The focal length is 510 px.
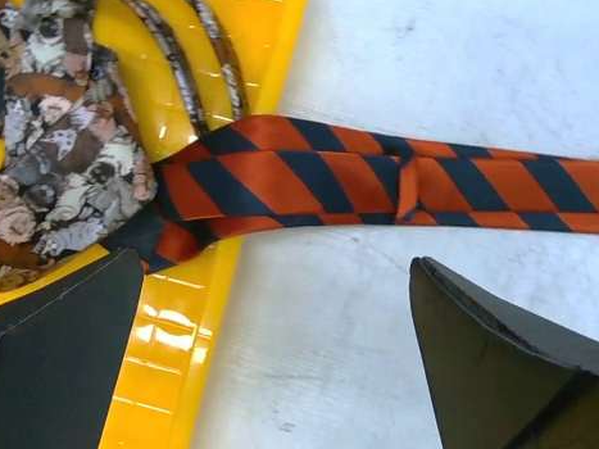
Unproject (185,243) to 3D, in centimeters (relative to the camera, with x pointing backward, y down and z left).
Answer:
(-30.7, 1.1, 7.0)

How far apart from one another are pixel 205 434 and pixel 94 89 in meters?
0.226

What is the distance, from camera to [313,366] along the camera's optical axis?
0.334 metres

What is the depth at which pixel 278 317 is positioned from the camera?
0.333m

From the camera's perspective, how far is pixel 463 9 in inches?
13.14

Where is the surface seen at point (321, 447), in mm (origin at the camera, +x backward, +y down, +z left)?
(-334, 146, -14)

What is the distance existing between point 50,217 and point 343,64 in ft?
0.666

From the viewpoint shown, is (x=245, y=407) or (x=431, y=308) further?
(x=245, y=407)

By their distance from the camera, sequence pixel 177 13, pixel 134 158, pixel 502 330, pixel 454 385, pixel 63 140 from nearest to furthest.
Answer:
pixel 502 330 < pixel 454 385 < pixel 63 140 < pixel 134 158 < pixel 177 13

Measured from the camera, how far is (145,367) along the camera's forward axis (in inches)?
12.94

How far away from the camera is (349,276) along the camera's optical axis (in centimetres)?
33.4

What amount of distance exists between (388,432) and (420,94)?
0.736 ft

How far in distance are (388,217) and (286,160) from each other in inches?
3.27

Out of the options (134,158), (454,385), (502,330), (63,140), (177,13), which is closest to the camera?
(502,330)

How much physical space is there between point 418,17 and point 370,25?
3.3 cm

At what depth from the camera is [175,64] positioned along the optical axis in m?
0.297

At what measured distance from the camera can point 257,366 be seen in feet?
1.093

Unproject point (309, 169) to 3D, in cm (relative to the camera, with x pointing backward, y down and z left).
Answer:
(-27.9, -3.0, -0.6)

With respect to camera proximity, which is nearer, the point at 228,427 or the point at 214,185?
the point at 214,185

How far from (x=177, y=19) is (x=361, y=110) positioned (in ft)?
0.445

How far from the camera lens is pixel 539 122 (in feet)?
1.101

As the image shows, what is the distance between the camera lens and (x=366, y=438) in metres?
0.335

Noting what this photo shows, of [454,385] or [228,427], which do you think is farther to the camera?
[228,427]
